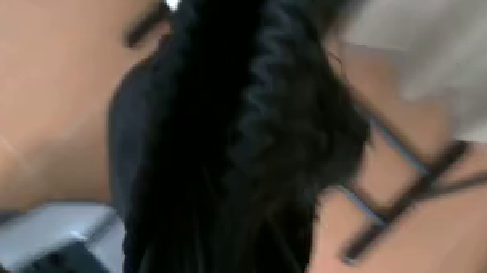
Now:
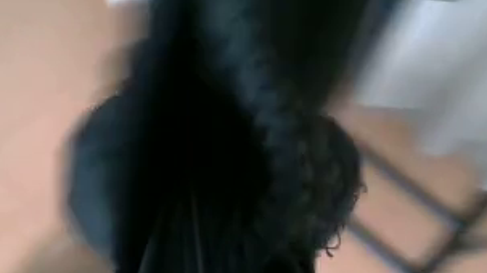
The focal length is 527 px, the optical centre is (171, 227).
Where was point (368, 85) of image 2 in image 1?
[358, 21]
